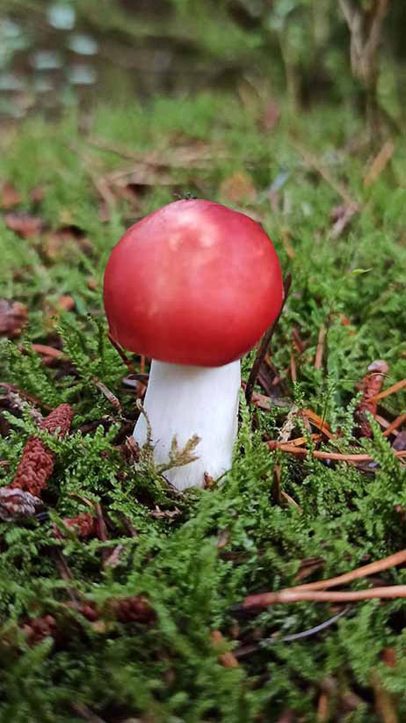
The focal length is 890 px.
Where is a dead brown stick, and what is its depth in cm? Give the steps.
Position in the image: (265, 345)
Edge pixels: (247, 403), (290, 275)
Size in pixels = sqrt((290 - 247)**2 + (403 - 275)**2) = 135 px
True size ~ 3.3 cm
Depth = focal length * true size / size in pixels = 890 * 3.3 / 135 = 21.8 cm
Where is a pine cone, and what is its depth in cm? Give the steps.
Position in the image: (40, 454)
Edge pixels: (24, 489), (65, 405)
Size in pixels = sqrt((65 - 24)**2 + (489 - 405)**2) = 93 px
True size ~ 2.1 cm
Depth = focal length * true size / size in pixels = 890 * 2.1 / 93 = 20.1 cm
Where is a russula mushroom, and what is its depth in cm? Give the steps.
Position in the image: (193, 324)
Edge pixels: (188, 485), (193, 200)
Size in pixels = sqrt((193 - 188)**2 + (485 - 200)**2) = 285 px
True size ~ 5.8 cm
Depth = focal length * true size / size in pixels = 890 * 5.8 / 285 = 18.1 cm
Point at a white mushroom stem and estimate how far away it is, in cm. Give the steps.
Position in the image: (191, 417)
Edge pixels: (191, 366), (192, 486)
Size in pixels = sqrt((192 - 191)**2 + (486 - 366)**2) = 120 px
True size ~ 2.7 cm
Depth = focal length * true size / size in pixels = 890 * 2.7 / 120 = 20.0 cm
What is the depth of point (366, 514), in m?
0.188
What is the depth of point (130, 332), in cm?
18.2
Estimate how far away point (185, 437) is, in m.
0.200
